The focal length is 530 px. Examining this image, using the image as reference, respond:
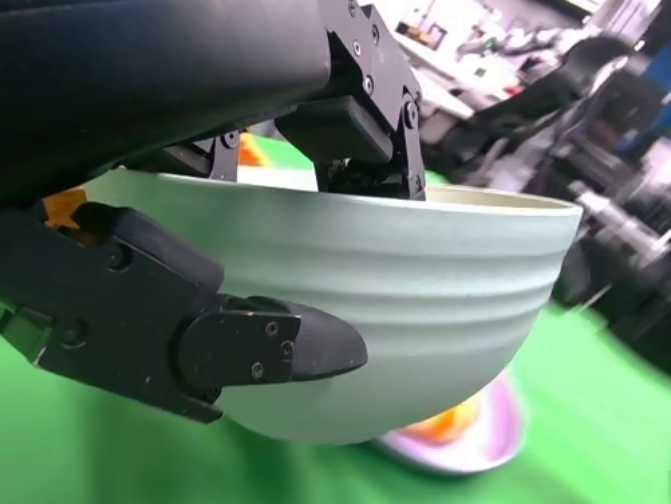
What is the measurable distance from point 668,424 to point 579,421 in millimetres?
177

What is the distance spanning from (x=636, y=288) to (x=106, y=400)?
0.32 meters

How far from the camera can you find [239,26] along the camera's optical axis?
80 millimetres

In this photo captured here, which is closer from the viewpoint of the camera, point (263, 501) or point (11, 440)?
point (11, 440)

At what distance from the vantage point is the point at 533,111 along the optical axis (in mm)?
2093

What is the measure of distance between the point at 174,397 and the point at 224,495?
0.20 m

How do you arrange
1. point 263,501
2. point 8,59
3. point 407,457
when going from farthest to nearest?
point 407,457
point 263,501
point 8,59

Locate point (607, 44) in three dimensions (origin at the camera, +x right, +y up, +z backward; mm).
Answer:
(1042, 792, -1956)

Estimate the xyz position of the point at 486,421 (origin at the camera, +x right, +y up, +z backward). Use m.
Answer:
(0.122, -0.136, -0.424)

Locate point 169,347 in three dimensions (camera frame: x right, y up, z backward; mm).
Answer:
(-32, -19, -103)

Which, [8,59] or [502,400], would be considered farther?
[502,400]

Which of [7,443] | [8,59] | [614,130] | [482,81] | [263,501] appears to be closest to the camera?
[8,59]

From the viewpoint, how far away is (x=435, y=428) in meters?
0.37

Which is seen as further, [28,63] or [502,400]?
[502,400]

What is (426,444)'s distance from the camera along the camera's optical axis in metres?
0.37

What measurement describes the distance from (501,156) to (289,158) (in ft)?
7.93

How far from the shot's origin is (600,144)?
358.4 centimetres

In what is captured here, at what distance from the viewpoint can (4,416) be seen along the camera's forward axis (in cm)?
25.5

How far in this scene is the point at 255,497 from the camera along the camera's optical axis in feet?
0.94

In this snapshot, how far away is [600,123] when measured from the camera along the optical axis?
355.1 centimetres

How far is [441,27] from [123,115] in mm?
5593

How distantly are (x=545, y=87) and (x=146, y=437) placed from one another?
2074 millimetres

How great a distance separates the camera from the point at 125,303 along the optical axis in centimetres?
9.6
